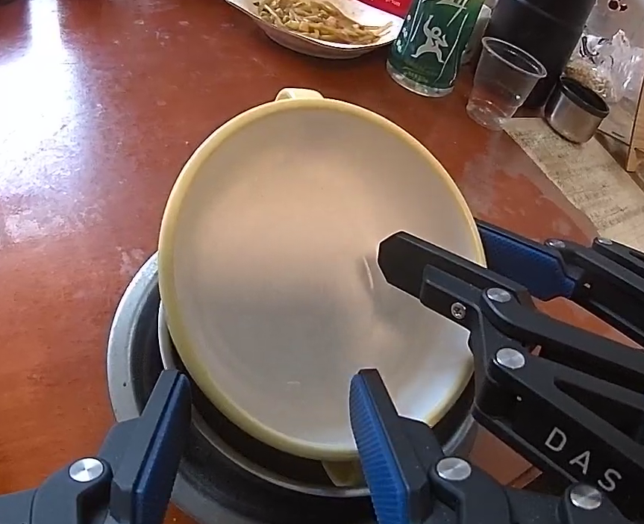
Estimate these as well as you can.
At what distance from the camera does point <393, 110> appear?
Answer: Looks like 379 millimeters.
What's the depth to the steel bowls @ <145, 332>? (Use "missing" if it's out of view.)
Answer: That's 154 millimeters.
